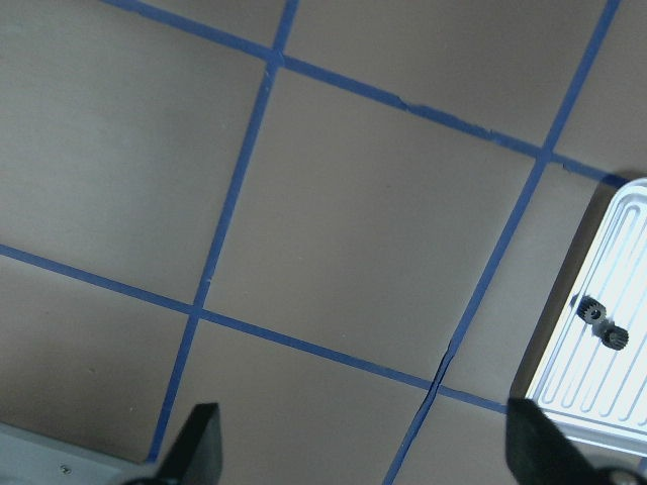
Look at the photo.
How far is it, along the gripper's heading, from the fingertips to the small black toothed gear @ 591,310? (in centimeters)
26.0 centimeters
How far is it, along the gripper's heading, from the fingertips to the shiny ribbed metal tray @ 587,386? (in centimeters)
28.2 centimeters
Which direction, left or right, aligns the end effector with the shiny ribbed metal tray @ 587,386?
right
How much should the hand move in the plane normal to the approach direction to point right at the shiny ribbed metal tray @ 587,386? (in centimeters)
24.0 centimeters right, 11.3 centimeters down
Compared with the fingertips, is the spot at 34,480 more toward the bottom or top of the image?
bottom
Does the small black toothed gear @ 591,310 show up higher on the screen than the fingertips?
yes
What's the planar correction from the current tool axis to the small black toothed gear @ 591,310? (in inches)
8.9 inches right, 1.3 inches down
